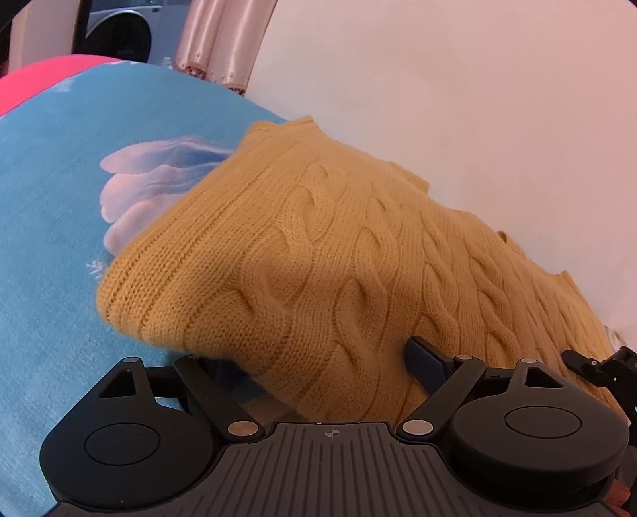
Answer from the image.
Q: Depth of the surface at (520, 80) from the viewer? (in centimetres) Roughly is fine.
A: about 25 centimetres
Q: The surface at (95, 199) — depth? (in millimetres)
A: about 157 millimetres
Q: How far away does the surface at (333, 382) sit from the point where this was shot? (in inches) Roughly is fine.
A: about 5 inches
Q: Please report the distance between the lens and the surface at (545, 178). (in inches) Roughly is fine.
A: about 12 inches
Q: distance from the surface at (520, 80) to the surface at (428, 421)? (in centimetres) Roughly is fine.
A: about 39 centimetres
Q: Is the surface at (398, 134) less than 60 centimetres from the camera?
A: yes
